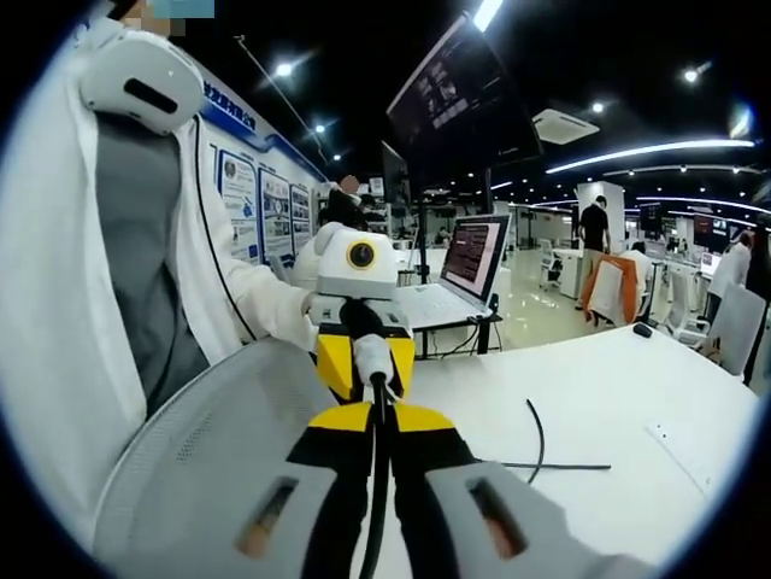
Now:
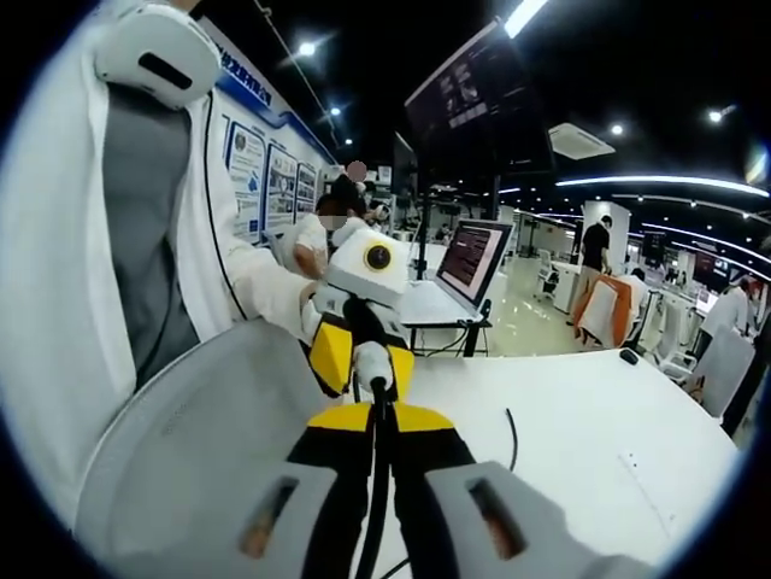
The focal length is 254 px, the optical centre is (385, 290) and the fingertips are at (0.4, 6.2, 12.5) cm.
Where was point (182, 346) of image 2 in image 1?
[192, 371]
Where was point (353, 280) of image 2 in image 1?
[342, 283]
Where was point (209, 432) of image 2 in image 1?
[226, 455]
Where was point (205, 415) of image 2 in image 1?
[221, 438]
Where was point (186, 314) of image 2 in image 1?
[193, 338]
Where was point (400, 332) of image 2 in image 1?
[401, 324]
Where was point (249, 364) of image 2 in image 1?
[262, 384]
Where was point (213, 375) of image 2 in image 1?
[226, 398]
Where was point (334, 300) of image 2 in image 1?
[329, 309]
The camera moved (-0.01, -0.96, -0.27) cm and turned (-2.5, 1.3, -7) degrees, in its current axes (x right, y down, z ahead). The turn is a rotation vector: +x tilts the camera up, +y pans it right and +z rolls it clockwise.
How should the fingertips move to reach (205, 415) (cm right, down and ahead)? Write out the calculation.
Match in image 1: (221, 438)
Lens distortion: too large to triangulate
Depth ≈ 19.4 cm
Right of the camera ≈ -19.0 cm
Down from the camera ≈ 13.2 cm
From the fingertips = (right, down, depth) - fingertips = (-19.0, 13.2, 19.4) - (0.4, 6.2, 12.5) = (-19.4, 7.0, 6.9) cm
If I closed now, would that point be between the fingertips? no
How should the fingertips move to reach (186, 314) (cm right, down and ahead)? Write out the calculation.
Match in image 1: (193, 338)
Lens distortion: large, but it has little effect on this depth
Corrected for the turn = (193, 338) rotated by (2.5, -1.3, 7) degrees = (181, 303)
Parallax in y = 303 - 314 = -11 px
Pixels from centre = 303 - 290 = 13 px
Depth = (focal length * move down - pixels from centre * move ahead) / parallax = (254 * (-0.96) - 13 * (-0.27)) / (-11) = (-243.84 - (-3.51)) / (-11) = -240.33 / (-11) = 21.8 cm
Right of the camera ≈ -22.1 cm
Down from the camera ≈ 2.7 cm
From the fingertips = (right, down, depth) - fingertips = (-22.1, 2.7, 21.8) - (0.4, 6.2, 12.5) = (-22.5, -3.5, 9.3) cm
If I closed now, would that point be between the fingertips? no
